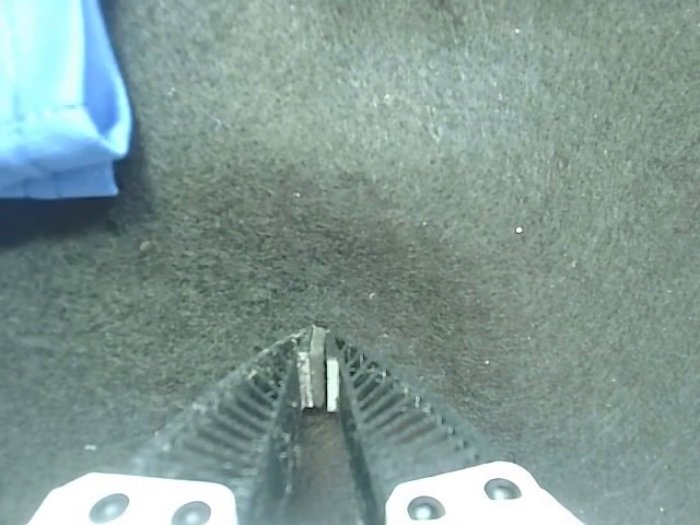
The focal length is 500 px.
<question>From where this photo was taken, how far away is the point at (392, 457)? A rough figure will do.</question>
<answer>10cm</answer>
<question>How far away does the point at (142, 394) sit from the point where this was shot? A rough figure will do.</question>
<answer>13cm</answer>
<question>Camera-to-point at (288, 375) range? A rough figure will do.</question>
<answer>12cm</answer>
<question>Along the viewing direction, how far away is the point at (374, 292)? A rough figure will do.</question>
<answer>14cm</answer>
